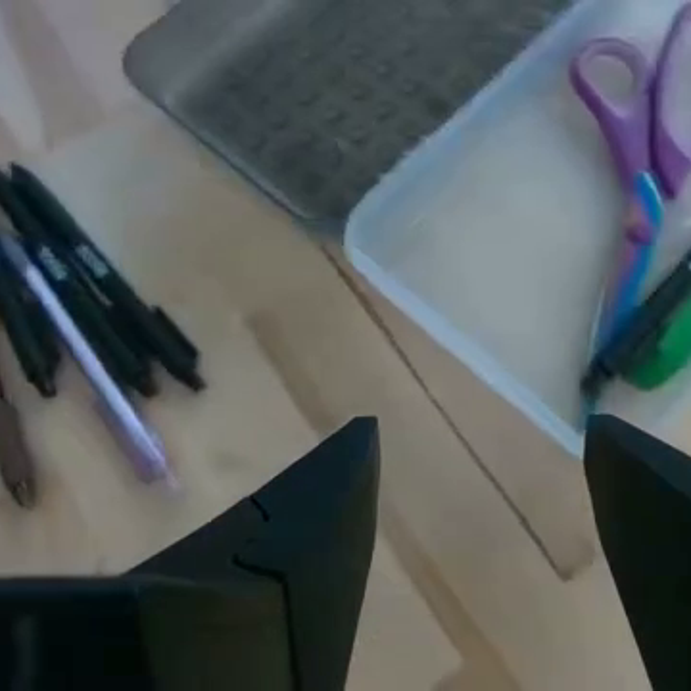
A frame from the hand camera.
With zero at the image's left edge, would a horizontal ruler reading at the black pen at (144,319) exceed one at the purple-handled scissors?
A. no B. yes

A.

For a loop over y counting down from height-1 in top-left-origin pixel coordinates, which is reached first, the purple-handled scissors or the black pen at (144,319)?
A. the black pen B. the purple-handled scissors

A.

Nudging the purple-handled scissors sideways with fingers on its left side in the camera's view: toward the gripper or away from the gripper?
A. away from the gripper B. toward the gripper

A.

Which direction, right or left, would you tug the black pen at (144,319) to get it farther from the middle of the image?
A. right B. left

B.

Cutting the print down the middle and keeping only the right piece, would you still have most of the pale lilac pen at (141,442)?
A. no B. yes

A.

